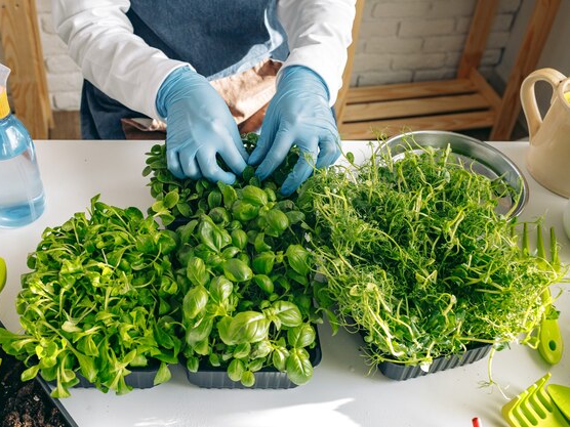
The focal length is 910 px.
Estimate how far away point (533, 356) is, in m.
1.00
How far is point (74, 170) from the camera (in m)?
1.17
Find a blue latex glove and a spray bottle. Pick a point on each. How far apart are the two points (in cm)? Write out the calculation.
Blue latex glove: at (297, 128), depth ≈ 107.9 cm
Spray bottle: at (0, 150), depth ≈ 104.0 cm
Gap across the image ≈ 34.2 cm
Depth gap = 107.9 − 104.0 = 3.9 cm
Distance = √(gap across the image² + depth gap²) = √(34.2² + 3.9²) = 34.4 cm
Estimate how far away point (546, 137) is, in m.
1.15
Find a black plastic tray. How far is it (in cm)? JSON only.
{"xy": [260, 376], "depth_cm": 92.5}
